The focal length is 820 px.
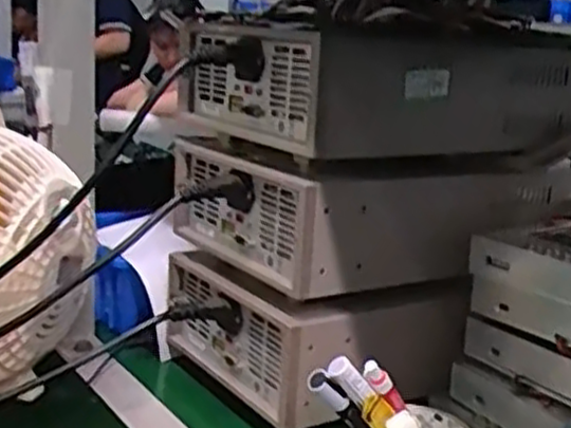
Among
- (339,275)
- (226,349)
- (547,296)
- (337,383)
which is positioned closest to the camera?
(337,383)

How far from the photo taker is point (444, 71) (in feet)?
2.043

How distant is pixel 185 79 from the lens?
27.88 inches

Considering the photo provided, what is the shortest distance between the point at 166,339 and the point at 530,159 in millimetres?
361

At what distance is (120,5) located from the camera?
2.822 metres

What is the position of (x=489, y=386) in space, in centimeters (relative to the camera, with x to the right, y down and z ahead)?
(15.7, 13.3, 62.1)

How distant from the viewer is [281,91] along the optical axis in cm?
61.3

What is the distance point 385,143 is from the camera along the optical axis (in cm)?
60.8

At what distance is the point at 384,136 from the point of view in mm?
604

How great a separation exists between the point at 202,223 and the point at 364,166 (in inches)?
6.06

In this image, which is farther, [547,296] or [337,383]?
[547,296]

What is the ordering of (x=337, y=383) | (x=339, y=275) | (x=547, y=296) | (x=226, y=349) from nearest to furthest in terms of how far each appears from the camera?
(x=337, y=383) → (x=339, y=275) → (x=226, y=349) → (x=547, y=296)

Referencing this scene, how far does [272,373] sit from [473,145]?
0.246 meters

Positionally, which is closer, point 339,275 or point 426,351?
point 339,275

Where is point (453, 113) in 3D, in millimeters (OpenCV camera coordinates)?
(133, -80, 639)

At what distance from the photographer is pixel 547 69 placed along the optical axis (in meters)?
0.691

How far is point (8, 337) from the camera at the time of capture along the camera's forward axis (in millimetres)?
591

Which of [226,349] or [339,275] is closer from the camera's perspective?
[339,275]

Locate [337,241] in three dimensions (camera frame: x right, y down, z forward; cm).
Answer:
(3.9, 2.0, 60.0)

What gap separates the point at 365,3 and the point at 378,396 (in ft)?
1.054

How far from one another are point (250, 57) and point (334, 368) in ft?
0.845

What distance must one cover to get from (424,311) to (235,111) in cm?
23.4

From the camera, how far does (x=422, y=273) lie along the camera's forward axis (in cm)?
67.5
